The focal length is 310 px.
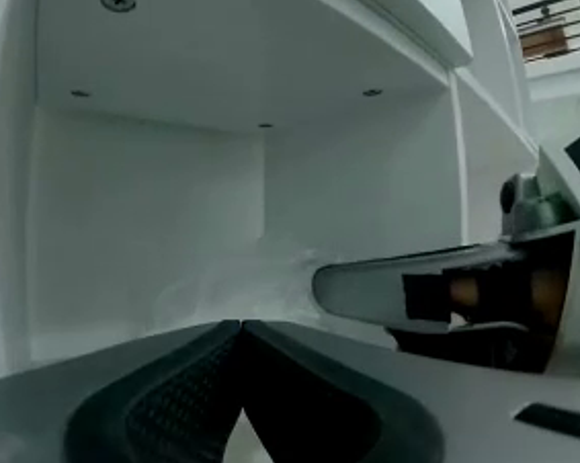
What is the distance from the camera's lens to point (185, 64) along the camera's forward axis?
15.7cm

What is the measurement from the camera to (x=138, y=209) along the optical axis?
275mm

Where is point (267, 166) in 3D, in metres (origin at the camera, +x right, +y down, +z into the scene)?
(-0.026, -0.077, 0.364)

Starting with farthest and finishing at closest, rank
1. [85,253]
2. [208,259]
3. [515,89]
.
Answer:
[515,89]
[208,259]
[85,253]

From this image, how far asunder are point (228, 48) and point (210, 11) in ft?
0.115

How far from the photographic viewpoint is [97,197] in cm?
24.6

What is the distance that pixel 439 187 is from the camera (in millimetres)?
222

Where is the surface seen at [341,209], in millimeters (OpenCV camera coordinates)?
(48, -19, 290)

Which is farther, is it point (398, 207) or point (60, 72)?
point (398, 207)

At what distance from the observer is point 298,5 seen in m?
0.110

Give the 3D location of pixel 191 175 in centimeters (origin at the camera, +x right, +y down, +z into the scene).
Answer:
(-10.3, -5.8, 31.1)

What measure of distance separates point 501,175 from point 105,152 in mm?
909

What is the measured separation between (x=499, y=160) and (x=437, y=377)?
0.823 m

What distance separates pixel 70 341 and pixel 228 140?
266 mm

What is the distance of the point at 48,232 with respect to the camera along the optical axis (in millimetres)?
217

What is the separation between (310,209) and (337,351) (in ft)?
0.774

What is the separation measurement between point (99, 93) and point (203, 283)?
0.727ft

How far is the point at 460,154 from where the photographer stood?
21.1 centimetres

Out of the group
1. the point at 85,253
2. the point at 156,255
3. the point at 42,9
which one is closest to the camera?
the point at 42,9

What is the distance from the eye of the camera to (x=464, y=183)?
0.216m

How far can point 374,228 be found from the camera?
266 millimetres

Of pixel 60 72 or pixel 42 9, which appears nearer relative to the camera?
pixel 42 9

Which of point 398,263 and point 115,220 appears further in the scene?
point 115,220
